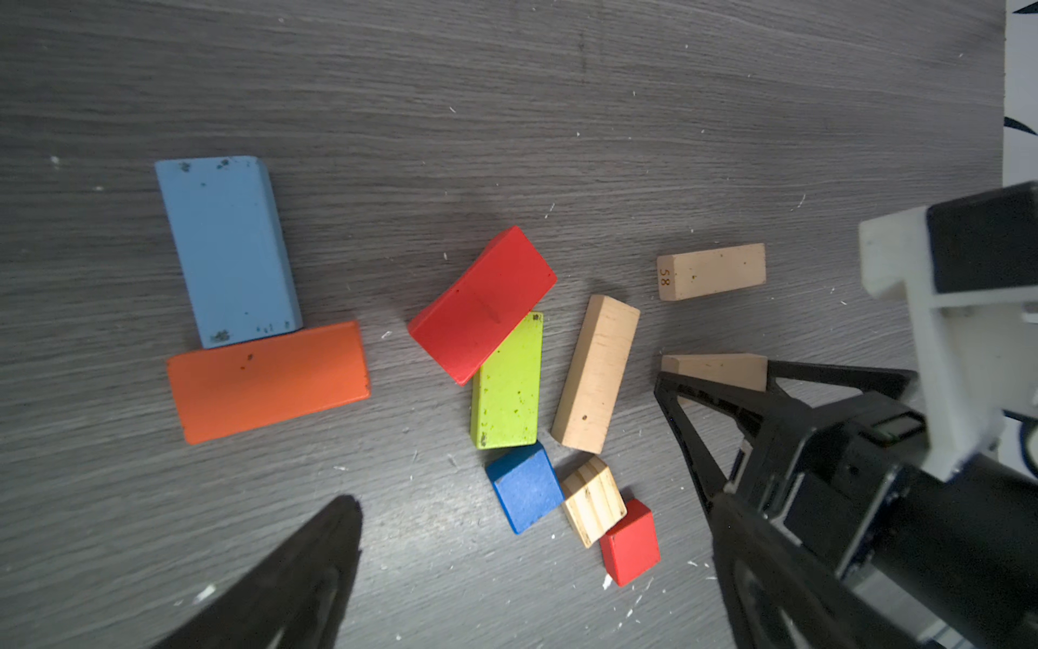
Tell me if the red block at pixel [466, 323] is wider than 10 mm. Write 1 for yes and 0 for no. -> 1
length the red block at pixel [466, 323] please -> Approx. 59 mm
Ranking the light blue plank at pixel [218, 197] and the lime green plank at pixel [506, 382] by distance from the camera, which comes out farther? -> The lime green plank
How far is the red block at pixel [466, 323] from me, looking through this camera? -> Approx. 145 mm
